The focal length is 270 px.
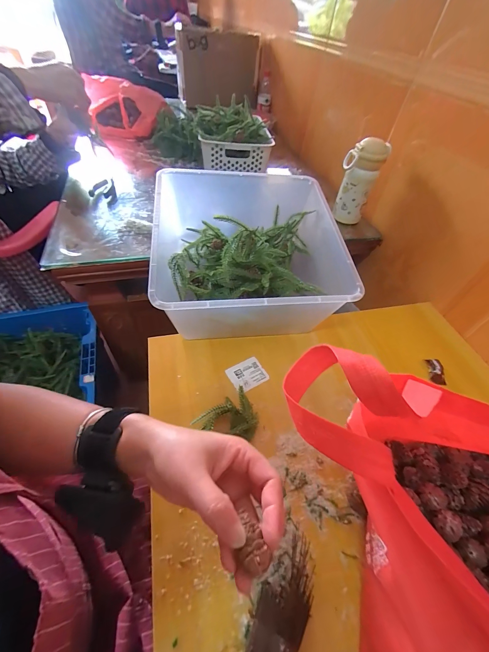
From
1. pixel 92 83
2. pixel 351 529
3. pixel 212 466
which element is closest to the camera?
pixel 212 466

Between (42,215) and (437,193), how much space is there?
979 mm

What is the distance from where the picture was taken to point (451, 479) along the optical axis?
28.4 cm

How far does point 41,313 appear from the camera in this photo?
752 mm

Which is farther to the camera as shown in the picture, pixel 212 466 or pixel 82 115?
pixel 82 115

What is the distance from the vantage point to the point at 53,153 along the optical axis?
703mm

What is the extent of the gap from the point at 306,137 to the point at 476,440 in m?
1.22

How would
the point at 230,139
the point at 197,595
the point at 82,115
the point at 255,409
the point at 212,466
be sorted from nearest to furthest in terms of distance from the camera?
1. the point at 212,466
2. the point at 197,595
3. the point at 255,409
4. the point at 82,115
5. the point at 230,139

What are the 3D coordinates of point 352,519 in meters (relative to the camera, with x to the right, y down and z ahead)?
(0.129, 0.231, 0.319)

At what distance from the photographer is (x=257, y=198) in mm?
551

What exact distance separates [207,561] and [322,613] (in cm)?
12.5

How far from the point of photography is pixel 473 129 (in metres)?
0.58

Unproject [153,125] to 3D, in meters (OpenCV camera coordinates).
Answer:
(-0.337, -0.738, 0.982)

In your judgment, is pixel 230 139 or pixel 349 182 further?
pixel 230 139

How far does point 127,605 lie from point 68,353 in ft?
2.13

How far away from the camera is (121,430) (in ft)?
0.77

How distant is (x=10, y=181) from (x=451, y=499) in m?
1.16

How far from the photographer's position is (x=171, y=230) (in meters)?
0.58

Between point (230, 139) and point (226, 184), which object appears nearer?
point (226, 184)

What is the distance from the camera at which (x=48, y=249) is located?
1.786 feet

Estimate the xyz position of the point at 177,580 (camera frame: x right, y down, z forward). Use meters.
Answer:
(-0.069, 0.261, 0.273)

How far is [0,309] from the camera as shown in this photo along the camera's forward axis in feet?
2.35

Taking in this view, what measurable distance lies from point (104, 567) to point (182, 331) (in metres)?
0.30
